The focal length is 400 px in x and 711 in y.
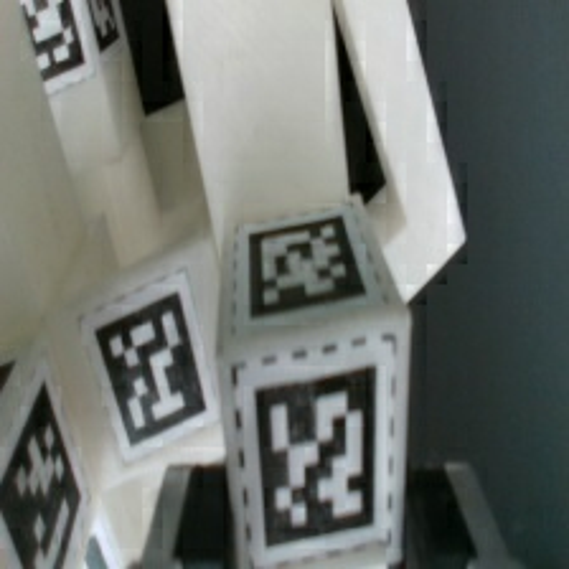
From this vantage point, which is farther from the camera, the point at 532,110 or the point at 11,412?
the point at 532,110

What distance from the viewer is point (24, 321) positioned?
0.09m

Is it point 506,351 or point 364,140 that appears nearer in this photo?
point 364,140

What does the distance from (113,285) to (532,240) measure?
0.693 ft

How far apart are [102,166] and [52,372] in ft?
0.24

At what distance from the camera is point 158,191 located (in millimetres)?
165

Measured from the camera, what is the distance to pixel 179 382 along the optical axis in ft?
0.32

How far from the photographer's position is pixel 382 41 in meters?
0.15

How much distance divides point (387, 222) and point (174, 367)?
10.9 cm

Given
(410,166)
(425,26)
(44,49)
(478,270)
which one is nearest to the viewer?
(44,49)

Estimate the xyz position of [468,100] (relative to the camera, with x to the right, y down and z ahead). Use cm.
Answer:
(8.7, -4.9, 19.5)

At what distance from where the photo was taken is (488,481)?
25.5cm

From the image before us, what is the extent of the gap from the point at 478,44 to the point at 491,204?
48 millimetres

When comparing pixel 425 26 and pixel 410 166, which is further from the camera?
pixel 425 26

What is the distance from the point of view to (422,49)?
7.36 inches

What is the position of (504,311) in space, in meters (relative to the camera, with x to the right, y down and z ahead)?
(0.121, 0.010, 0.225)

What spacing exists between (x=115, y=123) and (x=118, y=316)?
2.82 inches

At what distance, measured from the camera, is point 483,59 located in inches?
7.51

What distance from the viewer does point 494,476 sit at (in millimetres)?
254

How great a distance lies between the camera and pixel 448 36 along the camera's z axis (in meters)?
0.19

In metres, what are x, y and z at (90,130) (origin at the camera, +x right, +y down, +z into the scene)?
(-0.073, -0.031, 0.148)

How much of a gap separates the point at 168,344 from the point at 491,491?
23.6 cm

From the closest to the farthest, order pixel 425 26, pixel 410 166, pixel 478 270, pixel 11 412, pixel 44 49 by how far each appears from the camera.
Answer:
pixel 11 412 → pixel 44 49 → pixel 410 166 → pixel 425 26 → pixel 478 270
